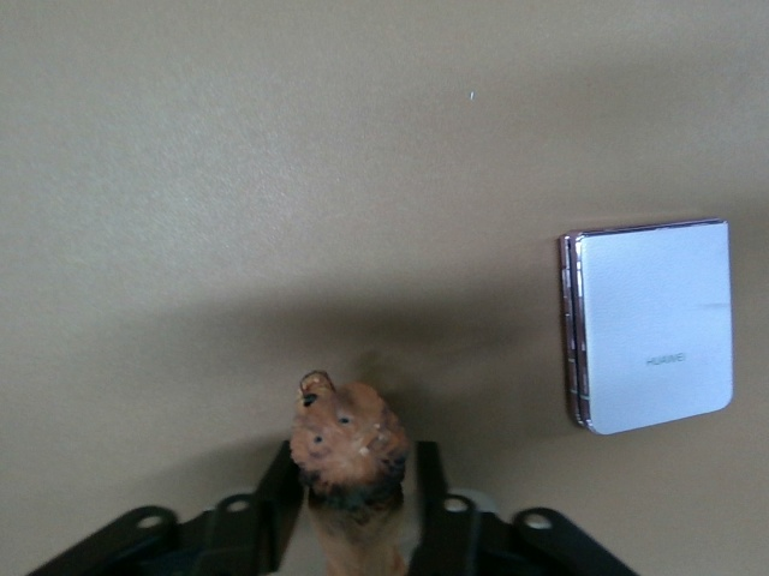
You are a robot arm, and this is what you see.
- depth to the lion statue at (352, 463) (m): 0.13
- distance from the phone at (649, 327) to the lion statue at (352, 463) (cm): 14
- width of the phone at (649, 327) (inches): 3
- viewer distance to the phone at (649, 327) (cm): 20
